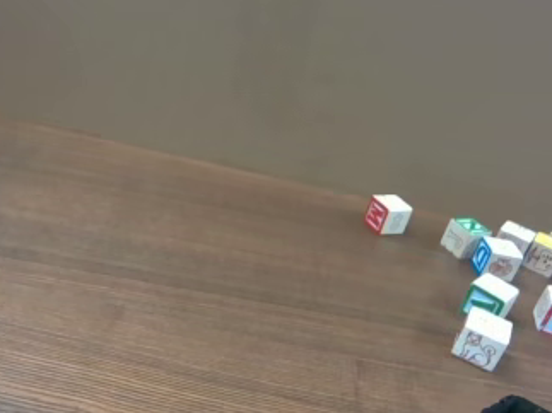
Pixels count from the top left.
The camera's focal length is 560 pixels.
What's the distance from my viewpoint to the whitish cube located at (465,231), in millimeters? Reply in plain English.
Looking through the camera, the whitish cube located at (465,231) is about 538 millimeters away.
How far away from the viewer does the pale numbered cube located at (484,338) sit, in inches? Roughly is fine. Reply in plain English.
The pale numbered cube located at (484,338) has a depth from the camera of 15 inches.
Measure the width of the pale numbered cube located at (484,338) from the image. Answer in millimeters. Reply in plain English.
The real-world width of the pale numbered cube located at (484,338) is close to 30 millimeters.
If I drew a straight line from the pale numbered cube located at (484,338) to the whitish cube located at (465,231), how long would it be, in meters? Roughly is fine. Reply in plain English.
The vector from the pale numbered cube located at (484,338) to the whitish cube located at (465,231) has a length of 0.17 meters.
